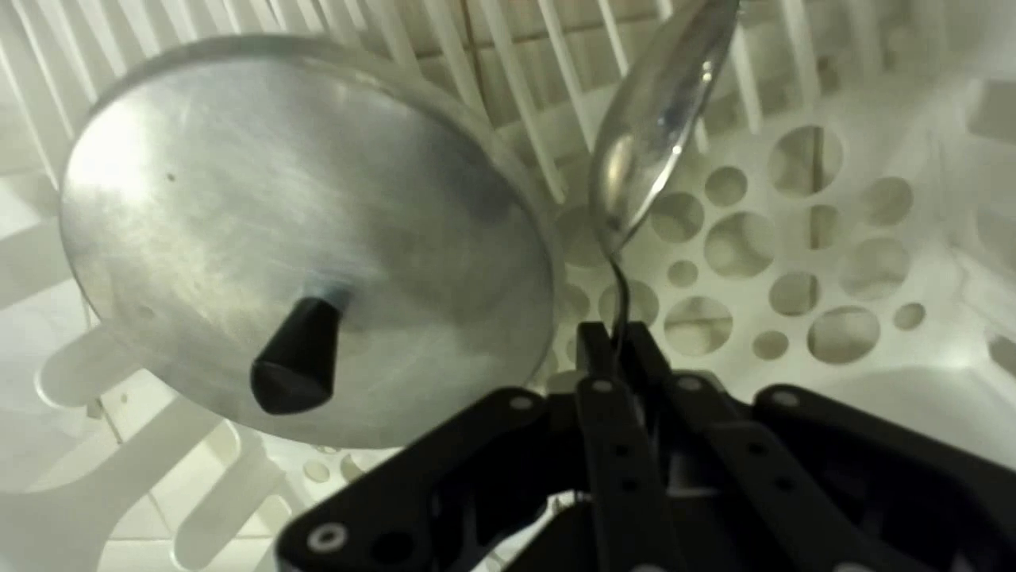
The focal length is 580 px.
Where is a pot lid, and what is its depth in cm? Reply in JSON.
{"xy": [305, 234], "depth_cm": 17.1}
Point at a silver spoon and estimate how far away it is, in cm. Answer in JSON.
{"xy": [654, 118], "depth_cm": 14.0}
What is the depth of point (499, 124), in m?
0.204
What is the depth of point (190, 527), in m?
0.258
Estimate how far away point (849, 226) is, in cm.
20.1
